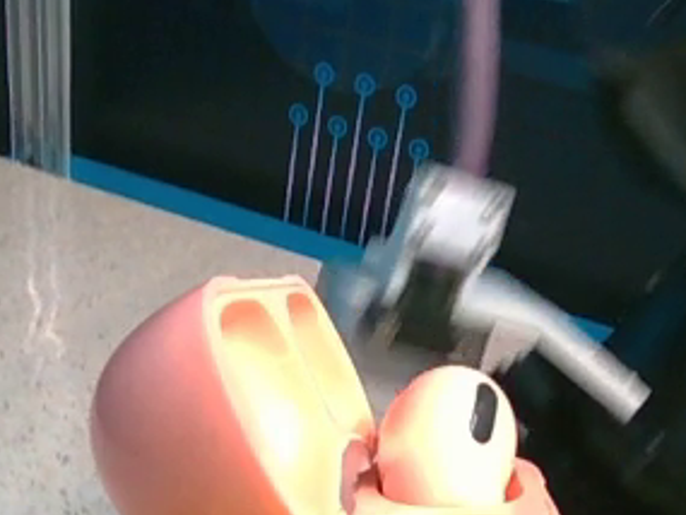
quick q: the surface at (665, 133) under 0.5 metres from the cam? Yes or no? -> yes
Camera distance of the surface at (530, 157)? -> 72.7 centimetres
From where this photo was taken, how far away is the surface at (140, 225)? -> 78.1 centimetres
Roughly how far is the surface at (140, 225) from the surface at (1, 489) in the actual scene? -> 34.2 centimetres
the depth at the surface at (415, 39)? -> 74.2 centimetres
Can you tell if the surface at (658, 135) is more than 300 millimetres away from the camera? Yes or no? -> no
